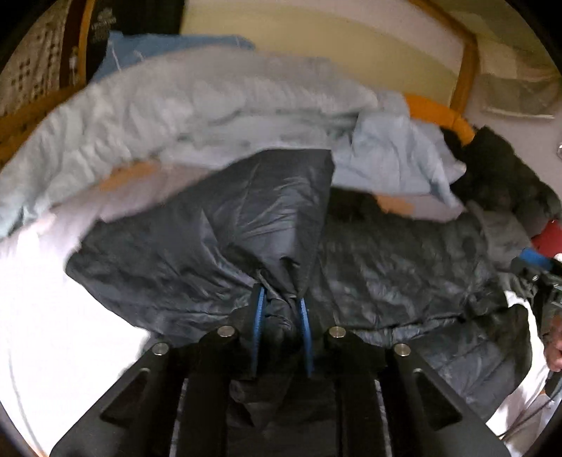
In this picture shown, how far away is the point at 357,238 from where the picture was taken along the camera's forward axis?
0.910 feet

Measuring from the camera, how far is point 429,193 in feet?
1.680

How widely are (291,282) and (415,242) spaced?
25.6 centimetres

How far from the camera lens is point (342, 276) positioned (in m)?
0.237

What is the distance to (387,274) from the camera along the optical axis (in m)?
0.235

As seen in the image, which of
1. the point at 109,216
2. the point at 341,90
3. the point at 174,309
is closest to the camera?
the point at 174,309

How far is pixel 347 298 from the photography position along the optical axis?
216mm

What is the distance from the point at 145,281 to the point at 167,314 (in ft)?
0.151

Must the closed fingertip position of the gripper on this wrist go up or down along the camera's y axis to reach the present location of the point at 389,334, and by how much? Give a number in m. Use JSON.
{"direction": "down", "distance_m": 0.069}

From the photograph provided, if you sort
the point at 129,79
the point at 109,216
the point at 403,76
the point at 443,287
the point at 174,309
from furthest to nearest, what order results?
1. the point at 403,76
2. the point at 129,79
3. the point at 109,216
4. the point at 443,287
5. the point at 174,309

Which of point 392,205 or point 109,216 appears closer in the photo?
point 109,216

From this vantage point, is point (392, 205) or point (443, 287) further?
point (392, 205)

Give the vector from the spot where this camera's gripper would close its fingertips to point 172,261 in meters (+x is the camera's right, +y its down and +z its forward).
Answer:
(-0.099, -0.010, 0.050)

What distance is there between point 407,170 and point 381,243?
0.374 m

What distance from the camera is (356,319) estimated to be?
0.197 m

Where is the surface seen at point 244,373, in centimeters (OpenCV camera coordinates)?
(-1.1, 4.6, 6.0)

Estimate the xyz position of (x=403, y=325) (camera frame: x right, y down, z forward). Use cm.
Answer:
(13.6, 9.9, 19.3)

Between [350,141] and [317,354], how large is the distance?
616 mm

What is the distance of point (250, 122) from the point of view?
46.3 centimetres

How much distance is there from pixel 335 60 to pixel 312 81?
341 mm

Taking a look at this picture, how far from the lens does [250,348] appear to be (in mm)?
71

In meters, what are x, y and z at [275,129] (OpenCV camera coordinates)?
(-0.011, -0.253, 0.478)

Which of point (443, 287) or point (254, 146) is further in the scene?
point (254, 146)

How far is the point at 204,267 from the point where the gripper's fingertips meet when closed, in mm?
73

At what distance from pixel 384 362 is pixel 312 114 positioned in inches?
23.77

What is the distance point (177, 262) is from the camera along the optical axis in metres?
0.178

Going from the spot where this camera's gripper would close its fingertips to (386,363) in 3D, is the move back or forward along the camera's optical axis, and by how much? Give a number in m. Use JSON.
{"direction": "back", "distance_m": 0.067}
